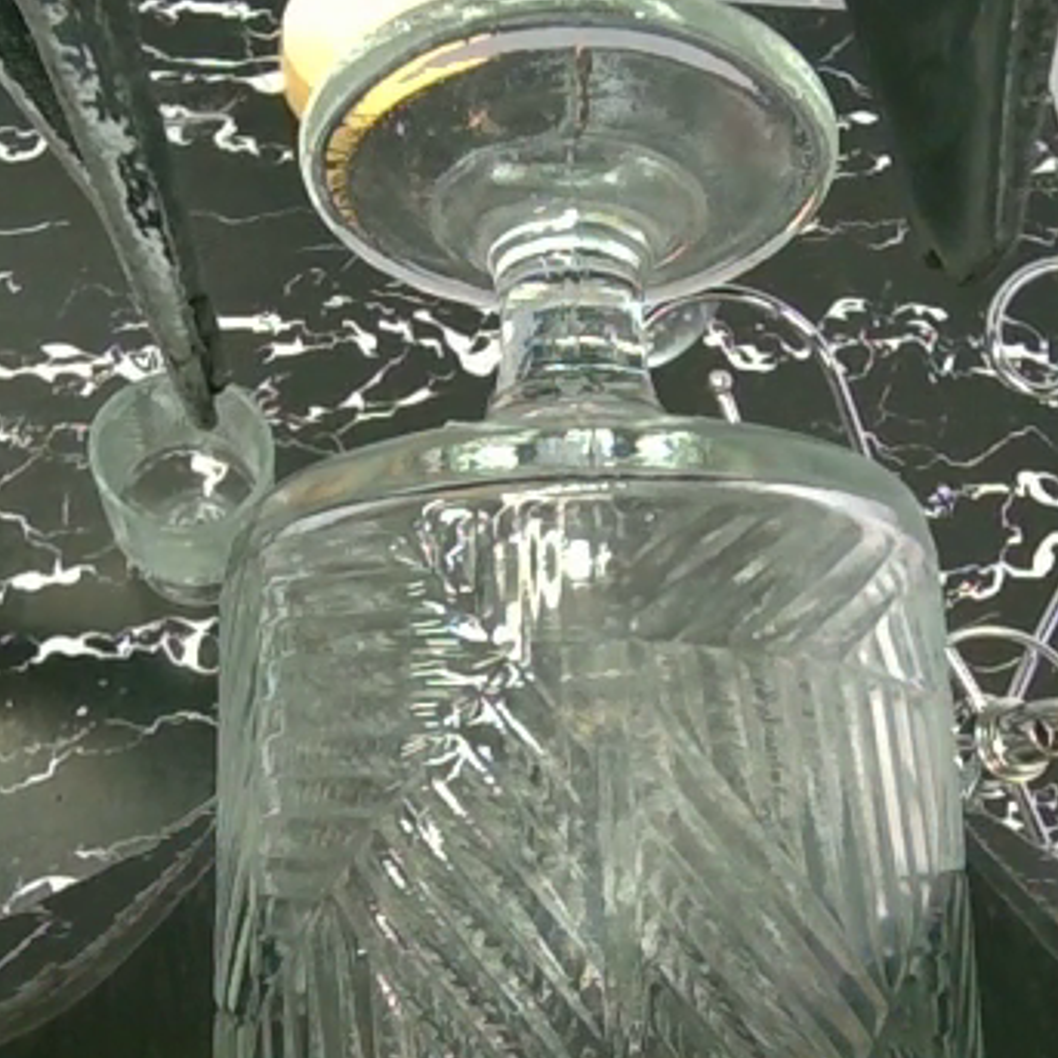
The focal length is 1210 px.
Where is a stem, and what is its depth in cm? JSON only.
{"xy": [566, 272], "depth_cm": 12.0}
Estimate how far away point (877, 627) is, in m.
0.10
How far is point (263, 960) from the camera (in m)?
0.09
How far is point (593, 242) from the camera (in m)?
0.12
